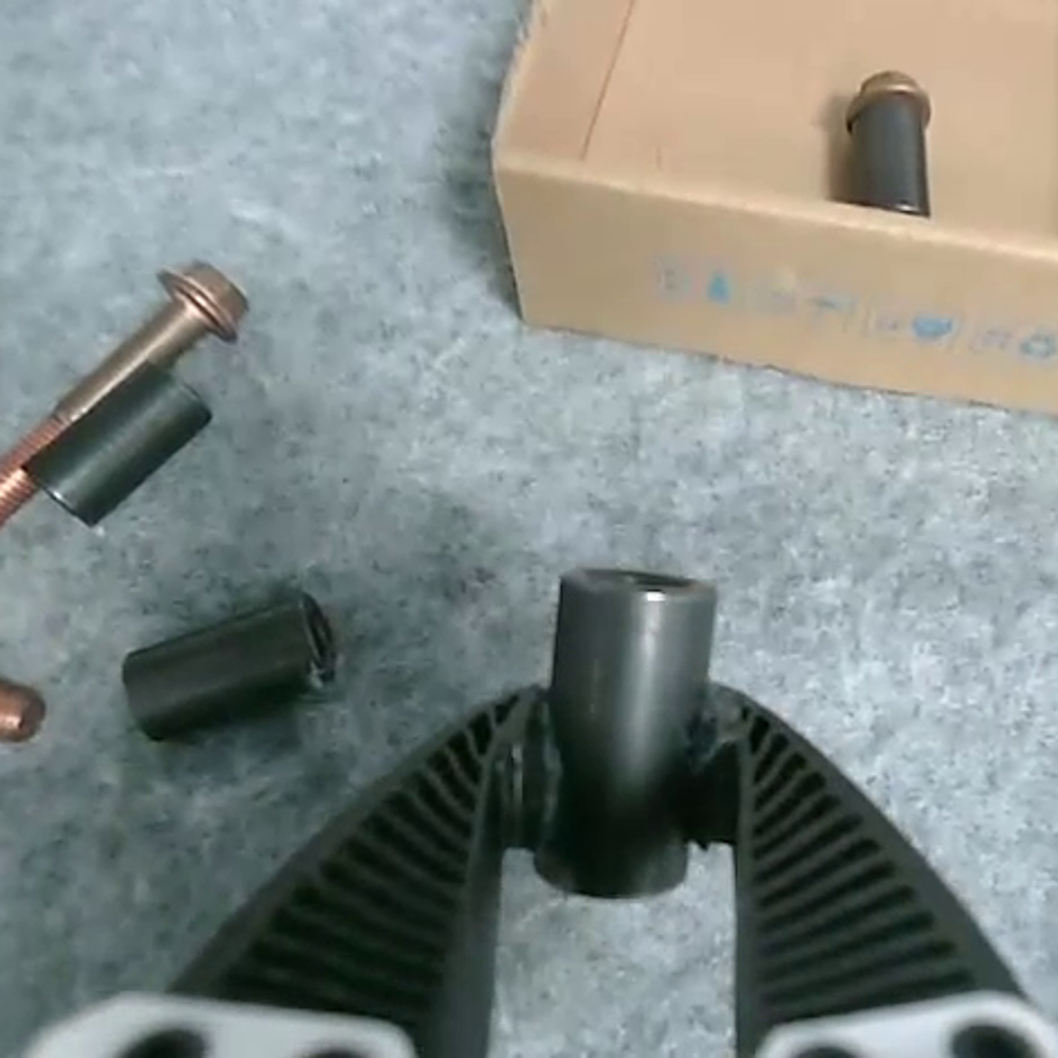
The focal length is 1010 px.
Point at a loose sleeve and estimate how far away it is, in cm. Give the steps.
Pixel: (229, 662)
Opposite edges: (213, 624), (249, 716)
Span in pixels = sqrt((249 - 213)^2 + (716 - 624)^2) = 99 px
Physical span: about 1.8 cm
Depth = focal length * physical span / span in pixels = 1010 * 1.8 / 99 = 18.4 cm
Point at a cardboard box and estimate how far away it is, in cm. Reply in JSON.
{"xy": [873, 323], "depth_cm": 20.8}
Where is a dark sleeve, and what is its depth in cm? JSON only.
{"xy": [630, 646], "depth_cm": 11.4}
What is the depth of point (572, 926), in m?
0.18
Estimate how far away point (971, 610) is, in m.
0.20
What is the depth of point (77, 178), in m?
0.25
